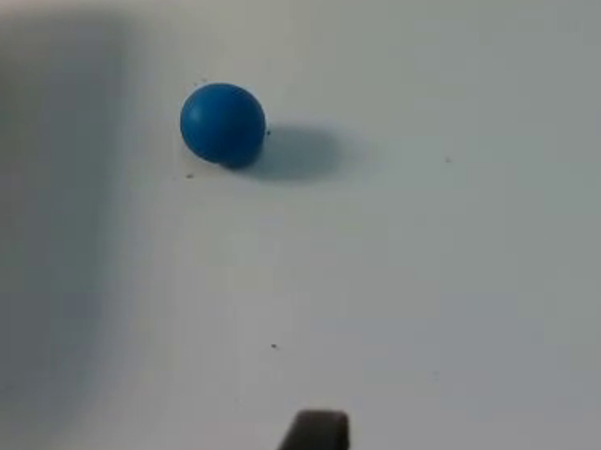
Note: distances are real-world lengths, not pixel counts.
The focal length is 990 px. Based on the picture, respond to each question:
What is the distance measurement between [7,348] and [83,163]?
116 mm

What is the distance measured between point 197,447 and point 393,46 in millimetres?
270

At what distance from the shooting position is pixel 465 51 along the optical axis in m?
0.566

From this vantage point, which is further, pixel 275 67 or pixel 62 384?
pixel 275 67

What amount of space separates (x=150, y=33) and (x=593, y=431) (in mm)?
352

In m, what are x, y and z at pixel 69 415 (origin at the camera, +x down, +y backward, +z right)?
(0.080, -0.431, -0.097)

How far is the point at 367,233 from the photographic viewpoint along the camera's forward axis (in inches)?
18.94

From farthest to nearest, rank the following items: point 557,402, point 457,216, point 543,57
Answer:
1. point 543,57
2. point 457,216
3. point 557,402

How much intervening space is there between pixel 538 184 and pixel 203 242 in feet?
0.556

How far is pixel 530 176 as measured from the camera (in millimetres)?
495

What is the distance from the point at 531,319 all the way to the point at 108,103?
26.7 cm

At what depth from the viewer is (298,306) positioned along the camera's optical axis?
45.7 cm

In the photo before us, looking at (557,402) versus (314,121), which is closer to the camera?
(557,402)

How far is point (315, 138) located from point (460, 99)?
83 mm

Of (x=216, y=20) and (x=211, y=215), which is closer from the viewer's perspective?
(x=211, y=215)

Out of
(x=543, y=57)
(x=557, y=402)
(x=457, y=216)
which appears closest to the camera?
(x=557, y=402)

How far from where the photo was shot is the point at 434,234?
0.477 m

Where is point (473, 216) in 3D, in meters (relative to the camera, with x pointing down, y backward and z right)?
(-0.004, -0.481, 0.085)

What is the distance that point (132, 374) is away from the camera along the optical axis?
442 millimetres

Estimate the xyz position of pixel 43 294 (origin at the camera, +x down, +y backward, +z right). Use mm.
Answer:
(33, -476, -119)

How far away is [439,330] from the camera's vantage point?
43.9cm

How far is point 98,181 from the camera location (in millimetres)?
523

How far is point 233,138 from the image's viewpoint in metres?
0.494
